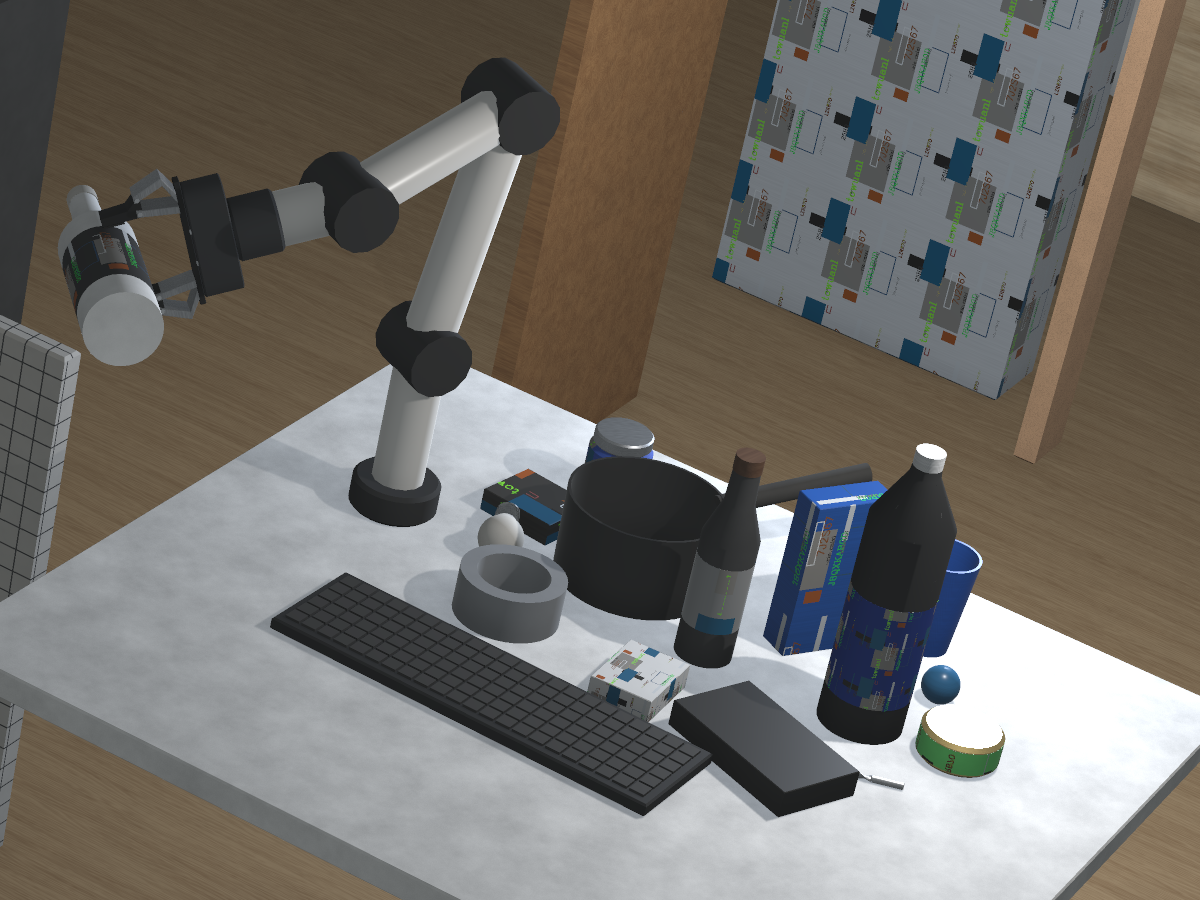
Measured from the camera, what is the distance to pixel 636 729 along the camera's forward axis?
165.62 inches

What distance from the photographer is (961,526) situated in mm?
6447

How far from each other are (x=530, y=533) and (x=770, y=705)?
38.3 cm

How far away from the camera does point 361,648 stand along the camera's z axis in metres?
4.234

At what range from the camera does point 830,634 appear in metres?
4.432

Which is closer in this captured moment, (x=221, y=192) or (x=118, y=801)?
(x=221, y=192)

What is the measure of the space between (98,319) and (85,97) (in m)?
3.162

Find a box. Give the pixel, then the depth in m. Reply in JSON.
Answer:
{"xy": [530, 502], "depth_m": 4.533}

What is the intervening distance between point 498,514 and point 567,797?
0.458 metres

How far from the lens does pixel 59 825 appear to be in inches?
209.62

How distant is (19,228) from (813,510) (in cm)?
167.5

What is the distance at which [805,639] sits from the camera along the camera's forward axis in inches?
173.88

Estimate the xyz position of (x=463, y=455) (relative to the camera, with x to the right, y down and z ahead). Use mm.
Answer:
(-146, 6, 4646)

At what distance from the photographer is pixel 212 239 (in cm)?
416.0

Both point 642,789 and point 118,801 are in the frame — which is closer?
point 642,789

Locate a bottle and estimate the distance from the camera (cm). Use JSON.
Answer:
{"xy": [108, 284], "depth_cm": 404.0}

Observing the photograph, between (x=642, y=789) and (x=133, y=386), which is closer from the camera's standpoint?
(x=642, y=789)

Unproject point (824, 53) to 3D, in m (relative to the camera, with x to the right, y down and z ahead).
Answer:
(0.349, -0.616, 6.763)

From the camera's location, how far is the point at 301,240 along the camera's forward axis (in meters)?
4.187
